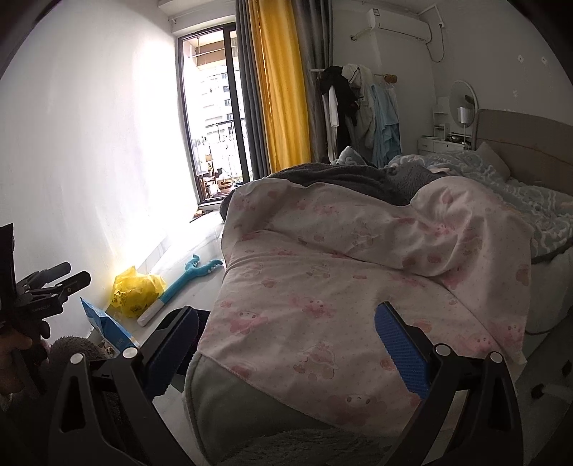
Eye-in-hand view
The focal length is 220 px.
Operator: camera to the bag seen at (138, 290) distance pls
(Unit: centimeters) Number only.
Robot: 94.5
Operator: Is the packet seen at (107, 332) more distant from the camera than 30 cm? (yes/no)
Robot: Yes.
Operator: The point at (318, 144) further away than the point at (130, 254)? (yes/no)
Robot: Yes.
